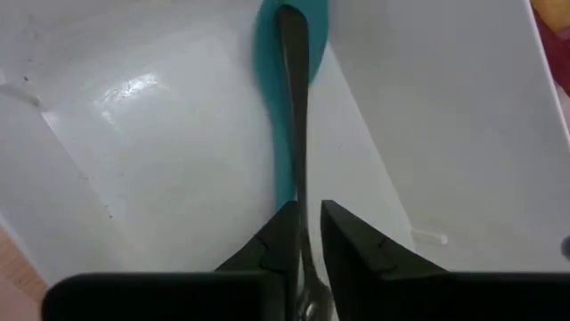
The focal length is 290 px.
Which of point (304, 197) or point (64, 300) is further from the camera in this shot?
point (304, 197)

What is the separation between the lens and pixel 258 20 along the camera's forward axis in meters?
0.13

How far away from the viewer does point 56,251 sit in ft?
0.34

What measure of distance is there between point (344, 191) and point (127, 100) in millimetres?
109

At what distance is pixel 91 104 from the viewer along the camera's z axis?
4.25 inches

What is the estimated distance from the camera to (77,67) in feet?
0.35

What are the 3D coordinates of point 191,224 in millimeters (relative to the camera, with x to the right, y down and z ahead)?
(-40, 26, 122)

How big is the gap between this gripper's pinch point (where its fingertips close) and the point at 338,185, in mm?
46

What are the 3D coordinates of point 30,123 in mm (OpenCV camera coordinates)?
(-90, -14, 100)

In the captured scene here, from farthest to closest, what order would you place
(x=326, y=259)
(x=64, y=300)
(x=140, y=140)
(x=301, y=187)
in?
1. (x=301, y=187)
2. (x=140, y=140)
3. (x=326, y=259)
4. (x=64, y=300)

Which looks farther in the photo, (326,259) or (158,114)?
(158,114)

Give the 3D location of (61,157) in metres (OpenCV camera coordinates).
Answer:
(-0.082, -0.002, 0.104)

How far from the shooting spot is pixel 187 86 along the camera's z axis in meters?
0.12

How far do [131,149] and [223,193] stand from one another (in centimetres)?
4.1

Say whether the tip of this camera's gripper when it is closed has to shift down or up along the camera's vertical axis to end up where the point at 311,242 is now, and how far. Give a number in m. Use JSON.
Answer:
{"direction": "down", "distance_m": 0.019}

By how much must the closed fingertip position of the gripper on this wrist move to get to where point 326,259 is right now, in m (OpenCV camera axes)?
(0.003, 0.012, -0.015)

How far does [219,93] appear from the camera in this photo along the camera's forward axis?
126 mm

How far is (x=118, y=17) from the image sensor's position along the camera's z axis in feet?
0.37

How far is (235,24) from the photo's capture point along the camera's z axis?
0.420 ft

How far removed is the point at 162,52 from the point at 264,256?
0.318ft

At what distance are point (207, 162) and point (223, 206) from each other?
0.02 metres

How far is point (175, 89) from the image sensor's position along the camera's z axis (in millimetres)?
120

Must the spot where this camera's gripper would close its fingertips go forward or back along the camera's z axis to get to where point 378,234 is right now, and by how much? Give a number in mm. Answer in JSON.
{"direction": "back", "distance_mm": 34}

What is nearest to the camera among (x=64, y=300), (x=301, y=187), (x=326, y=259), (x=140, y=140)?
(x=64, y=300)

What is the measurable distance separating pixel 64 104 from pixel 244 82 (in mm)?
69

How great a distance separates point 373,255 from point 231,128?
86 millimetres

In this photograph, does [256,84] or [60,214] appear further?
[256,84]
